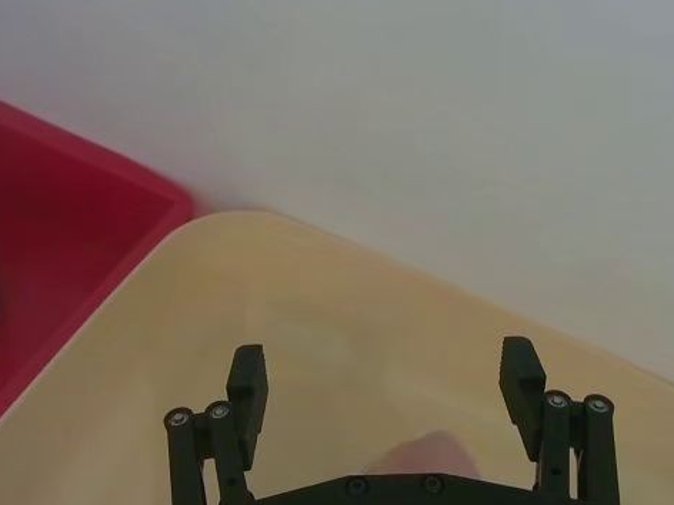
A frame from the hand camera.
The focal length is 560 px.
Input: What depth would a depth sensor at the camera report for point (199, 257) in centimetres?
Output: About 29.5 cm from the camera.
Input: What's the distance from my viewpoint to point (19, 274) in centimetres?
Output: About 30.9 cm.
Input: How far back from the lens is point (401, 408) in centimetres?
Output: Close to 31.9 cm.
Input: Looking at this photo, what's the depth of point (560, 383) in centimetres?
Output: I'd say 29.8 cm.
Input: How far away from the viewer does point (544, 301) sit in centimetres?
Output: Approximately 27.9 cm.
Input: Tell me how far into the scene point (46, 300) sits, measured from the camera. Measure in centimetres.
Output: I'd estimate 30.5 cm.
